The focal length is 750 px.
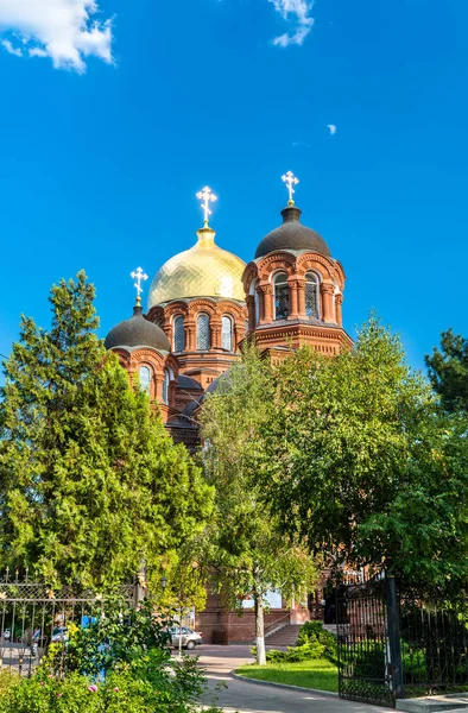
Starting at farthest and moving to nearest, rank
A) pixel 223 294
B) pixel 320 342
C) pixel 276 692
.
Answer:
1. pixel 223 294
2. pixel 320 342
3. pixel 276 692

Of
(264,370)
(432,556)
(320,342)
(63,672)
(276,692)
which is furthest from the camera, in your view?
(320,342)

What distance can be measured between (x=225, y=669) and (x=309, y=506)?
751 centimetres

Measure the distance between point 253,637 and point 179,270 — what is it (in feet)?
78.4

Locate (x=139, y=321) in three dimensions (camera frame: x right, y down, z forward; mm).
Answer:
(-4844, -1797, 38406)

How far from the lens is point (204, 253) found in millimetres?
46562

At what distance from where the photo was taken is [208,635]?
94.0 feet

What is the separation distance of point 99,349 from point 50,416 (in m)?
1.87

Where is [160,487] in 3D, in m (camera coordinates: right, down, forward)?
(-1.65, 2.97, 16.92)

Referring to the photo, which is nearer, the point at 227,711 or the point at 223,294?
the point at 227,711

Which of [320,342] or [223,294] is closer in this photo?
[320,342]

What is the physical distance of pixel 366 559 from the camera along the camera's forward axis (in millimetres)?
13203

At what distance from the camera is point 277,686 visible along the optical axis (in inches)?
594

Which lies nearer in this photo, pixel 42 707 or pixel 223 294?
pixel 42 707

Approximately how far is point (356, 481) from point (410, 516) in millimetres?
1344

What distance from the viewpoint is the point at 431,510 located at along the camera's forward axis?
11.8 metres

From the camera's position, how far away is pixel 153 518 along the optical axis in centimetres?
1641

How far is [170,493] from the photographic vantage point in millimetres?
16844

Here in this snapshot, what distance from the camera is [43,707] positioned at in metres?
7.18

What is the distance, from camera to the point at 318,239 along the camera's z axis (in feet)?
107

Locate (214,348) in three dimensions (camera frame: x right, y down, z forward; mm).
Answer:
(-1117, -440, 42688)

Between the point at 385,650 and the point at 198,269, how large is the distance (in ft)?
114

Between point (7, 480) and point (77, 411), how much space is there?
6.69ft
